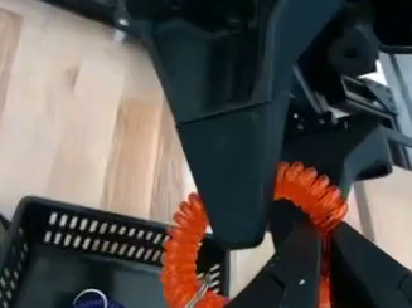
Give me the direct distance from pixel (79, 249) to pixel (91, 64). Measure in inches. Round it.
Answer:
The distance is about 8 inches.
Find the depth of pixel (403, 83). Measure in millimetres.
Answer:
2695 millimetres from the camera.
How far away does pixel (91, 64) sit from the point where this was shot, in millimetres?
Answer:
About 468 millimetres.
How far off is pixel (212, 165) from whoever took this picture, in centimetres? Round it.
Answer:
Roughly 11 centimetres.
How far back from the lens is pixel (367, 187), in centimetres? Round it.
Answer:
Roughly 31 centimetres.
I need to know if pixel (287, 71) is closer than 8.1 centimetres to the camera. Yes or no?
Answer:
No
